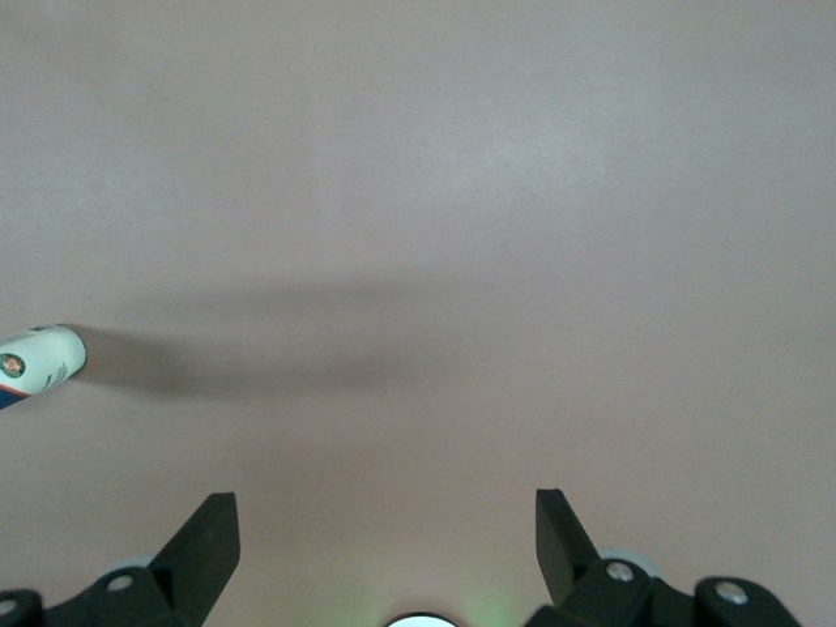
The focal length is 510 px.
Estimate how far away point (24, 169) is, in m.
0.594
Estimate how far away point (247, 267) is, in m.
0.610
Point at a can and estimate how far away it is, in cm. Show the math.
Location: (37, 363)
Edge pixels: (23, 331), (47, 388)
Size in pixels = sqrt((47 - 23)^2 + (388 - 331)^2) = 62 px
Actual size ≈ 7.0 cm
Distance = focal length * actual size / size in pixels = 510 * 7.0 / 62 = 57.6 cm
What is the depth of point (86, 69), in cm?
57.0
